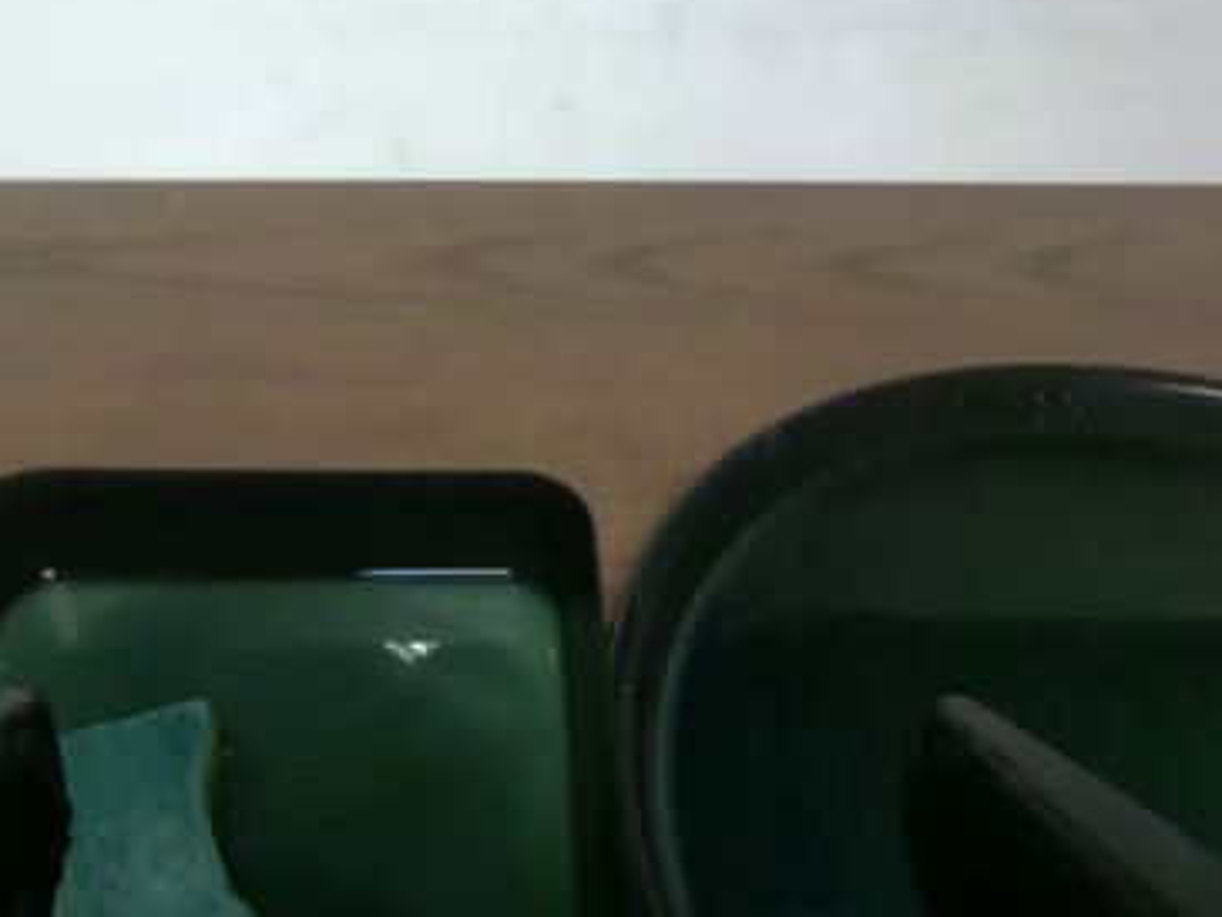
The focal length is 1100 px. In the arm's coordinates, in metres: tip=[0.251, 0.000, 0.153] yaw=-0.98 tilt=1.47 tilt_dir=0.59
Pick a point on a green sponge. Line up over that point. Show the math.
Green sponge: pixel (156, 915)
Going straight down, the gripper lands: below the picture
Error right in the picture ≈ -0.066 m
Error up in the picture ≈ 0.066 m
Picture right, in the arm's axes = (cos(yaw), sin(yaw)) = (cos(-0.98), sin(-0.98)) = (0.557, -0.830)
Picture up, in the arm's axes = (-sin(yaw), cos(yaw)) = (0.830, 0.557)
Move = error right × picture right + error up × picture up = -0.066 × (0.557, -0.830) + 0.066 × (0.830, 0.557) = (0.018, 0.092) m
Goal = tip + move = (0.251, 0.000) + (0.018, 0.092) = (0.269, 0.092) m
Length of the move = √(0.018² + 0.092²) = 0.094 m
Already lined up (within 0.02 m)? 0.094 ≥ 0.02, so no
